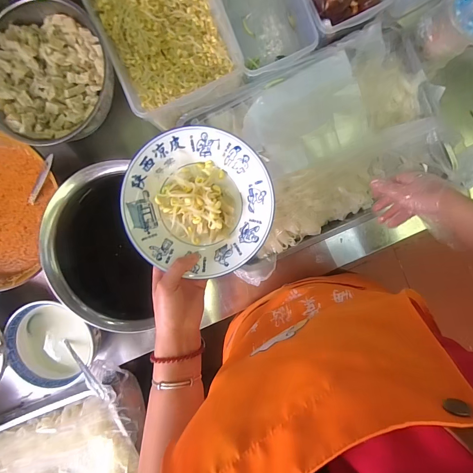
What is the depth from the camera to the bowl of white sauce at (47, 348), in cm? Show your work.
Edges: (4, 343), (95, 344)
Real span across the line of sight ≈ 18.8 cm
Apparent span = √((95 − 4)² + (344 − 343)²) = 91 px
Focal length ≈ 290 px
Distance from the camera = focal length × real span / apparent span = 290 × 18.8 / 91 = 59.9 cm
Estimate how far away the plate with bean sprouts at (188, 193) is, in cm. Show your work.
Edges: (119, 205), (275, 205)
Real span across the line of sight ≈ 21.6 cm
Apparent span = 275 − 119 = 156 px
Distance from the camera = focal length × real span / apparent span = 290 × 21.6 / 156 = 40.2 cm
